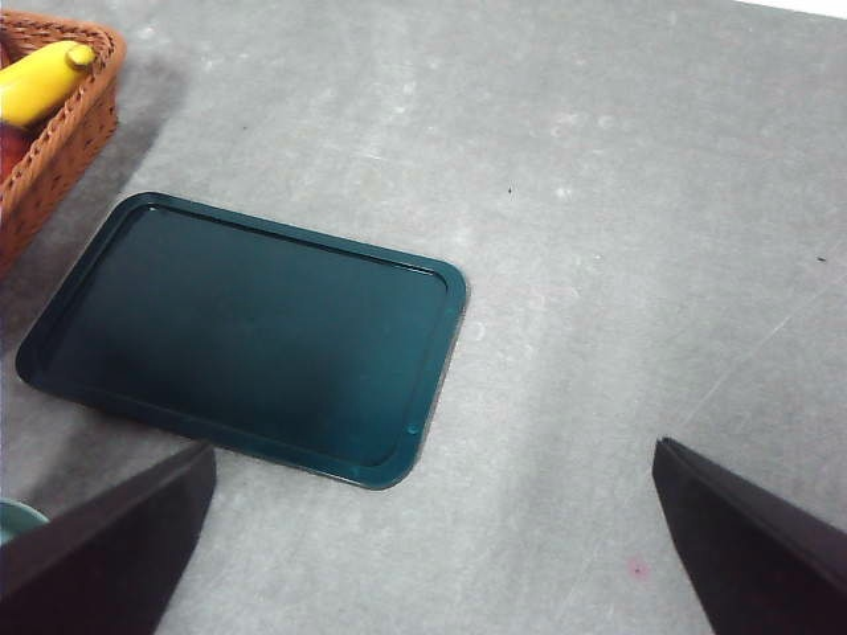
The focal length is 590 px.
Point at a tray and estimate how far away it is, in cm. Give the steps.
Pixel: (252, 331)
Opposite edges: (66, 278), (441, 385)
Span in the image = sqrt((441 - 66)^2 + (385 - 278)^2) = 390 px
Real span: about 27.3 cm
Depth = focal length * real span / span in the image = 590 * 27.3 / 390 = 41.3 cm
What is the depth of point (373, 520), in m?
0.343
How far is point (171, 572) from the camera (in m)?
0.106
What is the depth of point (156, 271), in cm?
42.4
